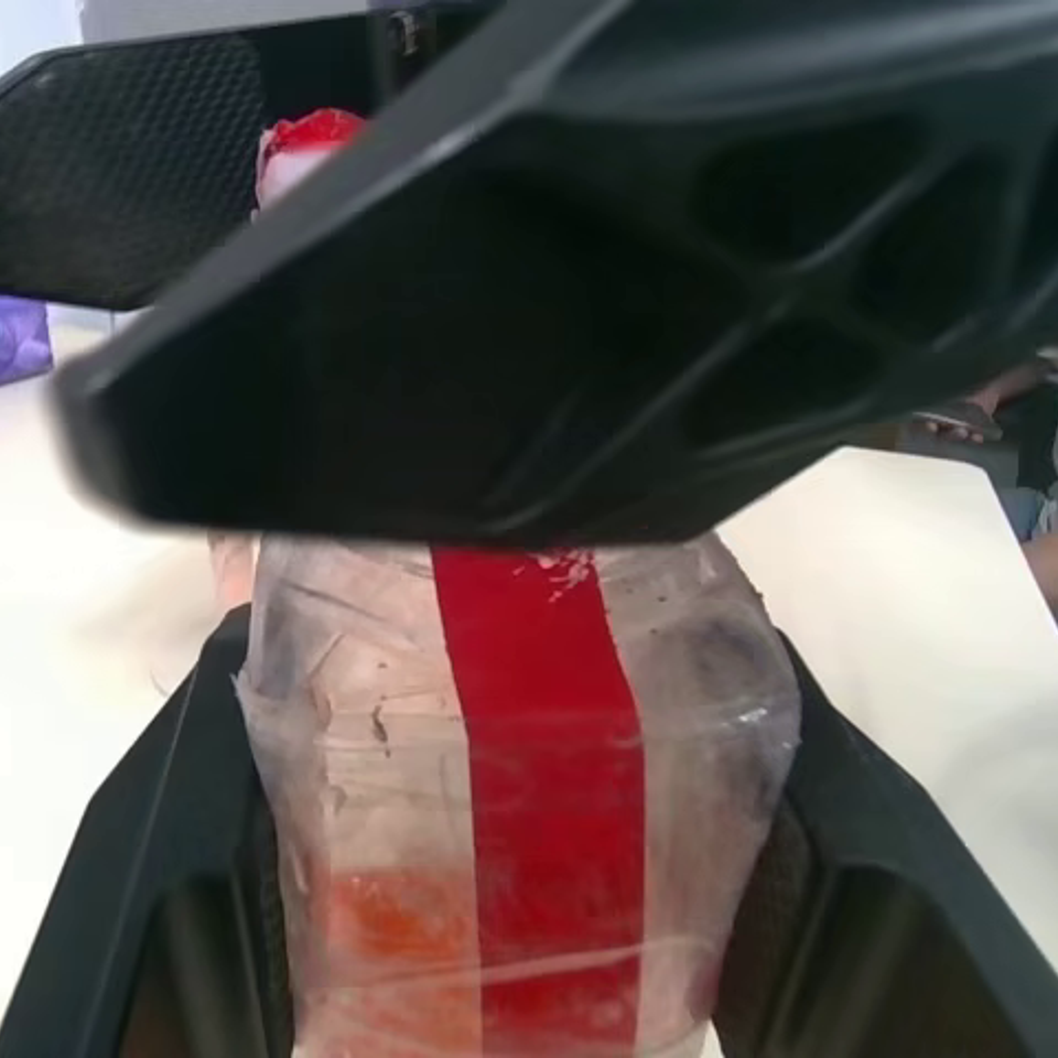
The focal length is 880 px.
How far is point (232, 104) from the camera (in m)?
0.091
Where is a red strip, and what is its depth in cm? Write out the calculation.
Position in the image: (545, 693)
Edge pixels: (474, 807), (645, 789)
Size in pixels = √((645 − 474)² + (807 − 789)²) = 172 px
Real size ≈ 1.2 cm
Depth = focal length × real size ÷ size in pixels = 880 × 1.2 ÷ 172 = 6.1 cm
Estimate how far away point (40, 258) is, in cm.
9.2
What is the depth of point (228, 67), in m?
0.089
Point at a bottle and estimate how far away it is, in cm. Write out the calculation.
Position in the image: (525, 754)
Edge pixels: (270, 797), (776, 797)
Size in pixels = 776 − 270 = 506 px
Real size ≈ 3.6 cm
Depth = focal length × real size ÷ size in pixels = 880 × 3.6 ÷ 506 = 6.3 cm
